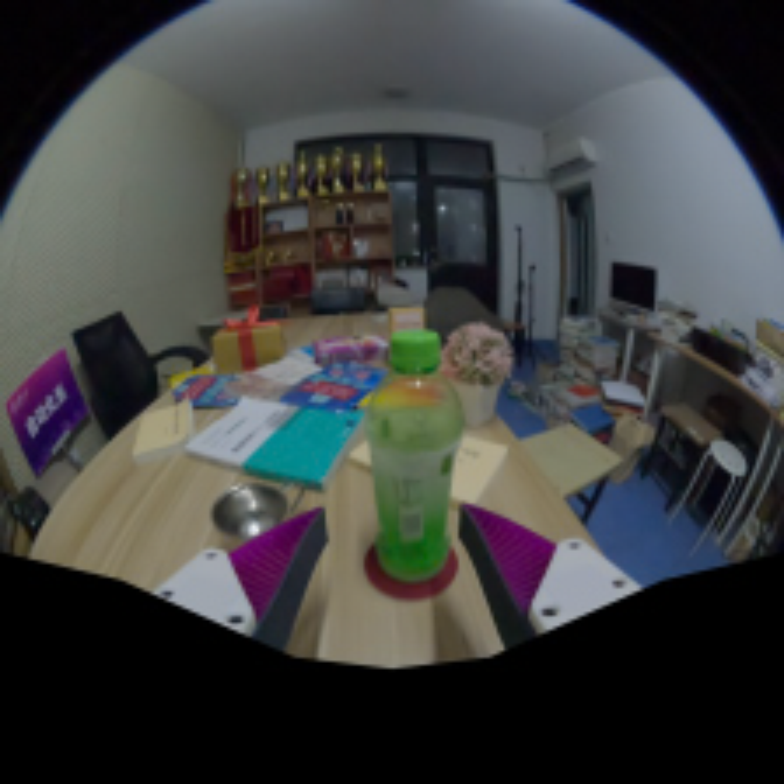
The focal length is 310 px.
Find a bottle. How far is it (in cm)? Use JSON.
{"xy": [414, 421], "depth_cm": 17.6}
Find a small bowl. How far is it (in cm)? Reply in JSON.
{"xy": [243, 512], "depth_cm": 26.2}
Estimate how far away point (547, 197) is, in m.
2.91
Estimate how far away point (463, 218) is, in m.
3.07
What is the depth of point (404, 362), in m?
0.18
